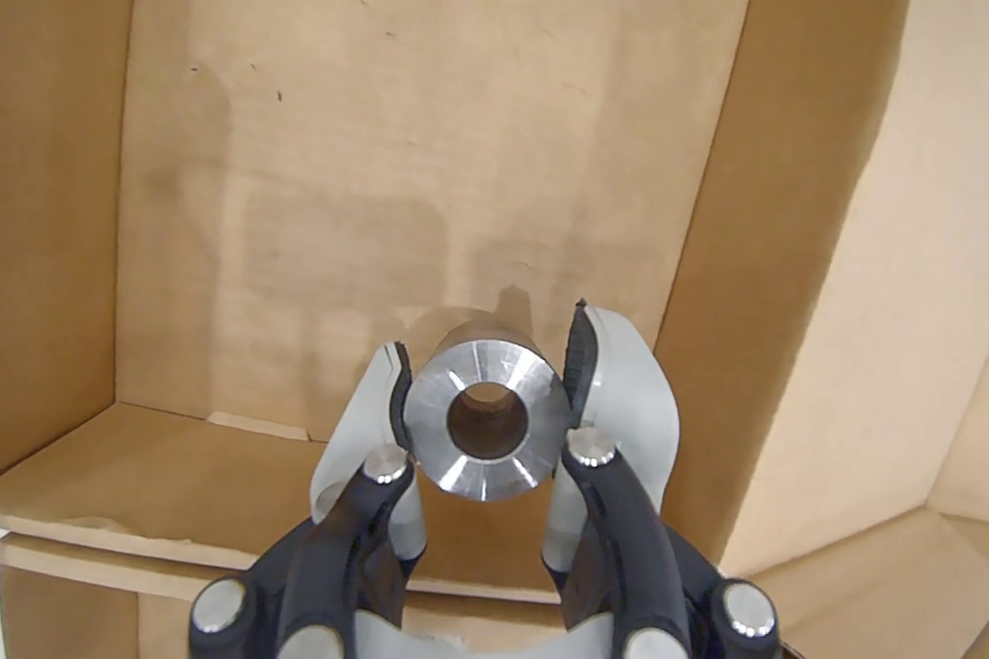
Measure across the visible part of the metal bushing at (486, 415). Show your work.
Physical size ≈ 3.8 cm
Endpoints: (486, 338), (486, 501)
Size in pixels = 501 - 338 = 163 px
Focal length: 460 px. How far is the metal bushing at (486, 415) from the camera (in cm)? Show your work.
Depth = focal length × physical size / size in pixels = 460 × 3.8 / 163 = 10.7 cm
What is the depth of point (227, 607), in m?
0.069
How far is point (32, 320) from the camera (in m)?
0.124
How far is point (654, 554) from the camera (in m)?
0.071
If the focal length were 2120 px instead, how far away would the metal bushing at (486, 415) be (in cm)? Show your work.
Depth = focal length × physical size / size in pixels = 2120 × 3.8 / 163 = 49.4 cm
